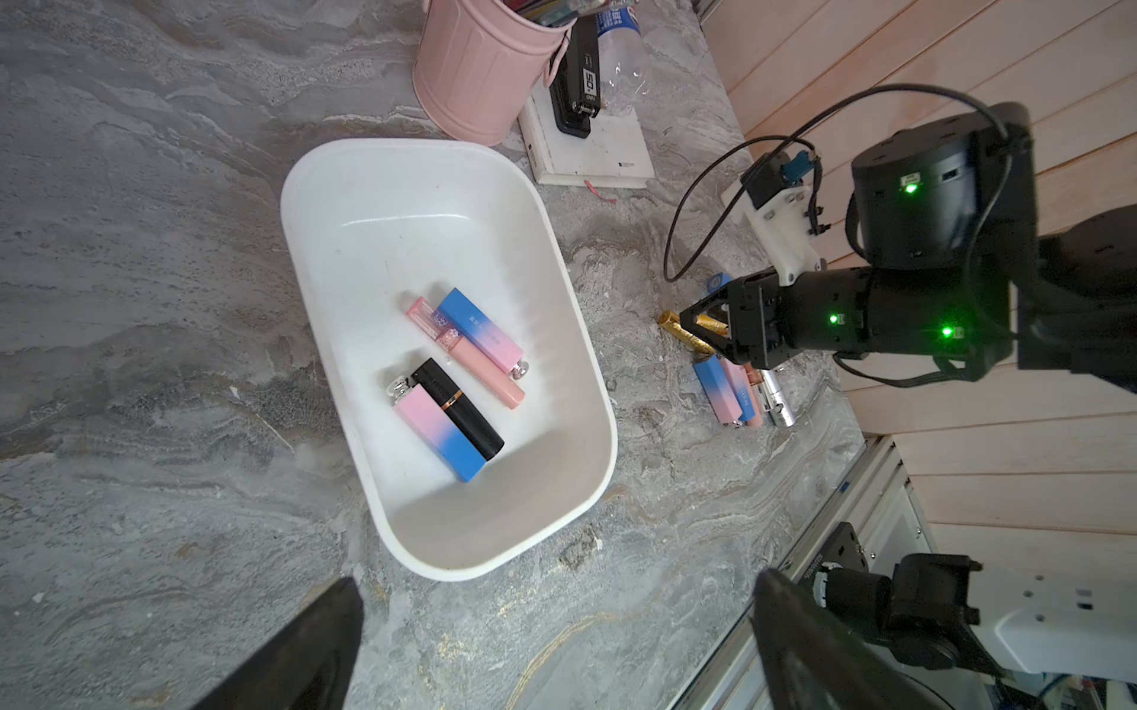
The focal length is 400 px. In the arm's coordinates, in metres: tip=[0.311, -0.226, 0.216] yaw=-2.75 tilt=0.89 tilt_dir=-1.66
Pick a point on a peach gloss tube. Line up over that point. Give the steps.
Peach gloss tube: at (428, 319)
Going straight down, the gripper lands at: (409, 528)
Offset right in the picture ≈ -0.001 m
Offset up in the picture ≈ 0.130 m
Picture right, in the arm's axes = (cos(yaw), sin(yaw)) = (cos(-2.75), sin(-2.75)) = (-0.924, -0.382)
Picture up, in the arm's axes = (-sin(yaw), cos(yaw)) = (0.382, -0.924)
Move = offset right * picture right + offset up * picture up = -0.001 * (-0.924, -0.382) + 0.130 * (0.382, -0.924) = (0.051, -0.120) m
Target = tip + move = (0.311, -0.226) + (0.051, -0.120) = (0.362, -0.346) m
Length of the move = sqrt(0.051^2 + (-0.120)^2) = 0.130 m
Lined up already (within 0.02 m)? 0.130 >= 0.02, so no
